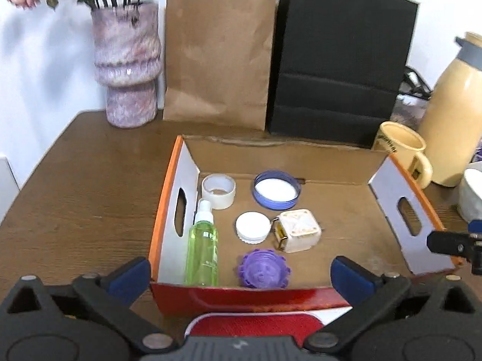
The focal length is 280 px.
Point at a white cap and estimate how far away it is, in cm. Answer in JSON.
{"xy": [253, 226], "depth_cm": 33.4}
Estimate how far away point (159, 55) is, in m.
0.480
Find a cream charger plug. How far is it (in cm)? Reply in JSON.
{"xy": [298, 232], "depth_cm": 31.1}
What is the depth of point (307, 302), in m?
0.238
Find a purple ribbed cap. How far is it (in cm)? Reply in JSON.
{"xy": [262, 270], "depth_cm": 28.2}
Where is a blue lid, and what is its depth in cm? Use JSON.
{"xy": [276, 190], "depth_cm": 39.8}
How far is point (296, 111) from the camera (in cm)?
51.4
